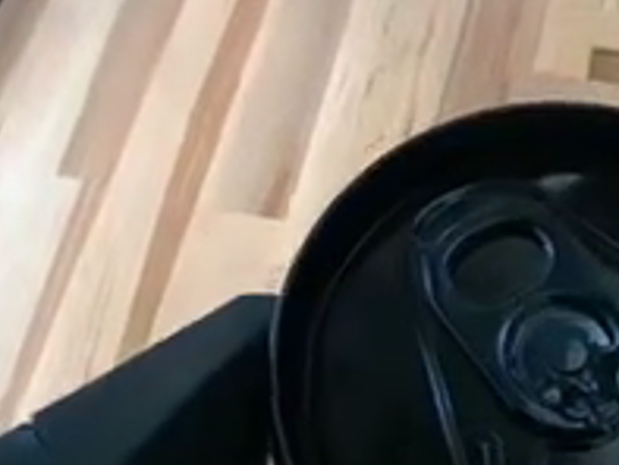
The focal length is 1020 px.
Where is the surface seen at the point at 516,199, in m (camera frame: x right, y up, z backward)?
(0.021, 0.003, -0.103)

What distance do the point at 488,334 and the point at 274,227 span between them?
382mm

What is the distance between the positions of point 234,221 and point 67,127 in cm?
10.2

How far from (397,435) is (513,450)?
11 mm

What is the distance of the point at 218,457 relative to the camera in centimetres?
8.9

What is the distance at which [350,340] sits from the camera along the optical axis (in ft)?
0.33

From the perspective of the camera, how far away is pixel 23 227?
0.49m

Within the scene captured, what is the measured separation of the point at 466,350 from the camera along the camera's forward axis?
0.311ft

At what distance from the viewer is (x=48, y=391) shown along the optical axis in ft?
1.50

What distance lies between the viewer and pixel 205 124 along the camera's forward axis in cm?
50.8

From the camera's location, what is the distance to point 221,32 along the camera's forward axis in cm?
53.2

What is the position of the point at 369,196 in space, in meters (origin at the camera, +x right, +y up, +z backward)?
(0.006, 0.004, -0.104)

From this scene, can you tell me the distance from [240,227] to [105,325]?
0.07 meters

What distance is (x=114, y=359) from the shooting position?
0.46 m

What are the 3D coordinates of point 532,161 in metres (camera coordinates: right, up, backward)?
(0.024, 0.008, -0.106)

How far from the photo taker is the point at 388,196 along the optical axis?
105 millimetres
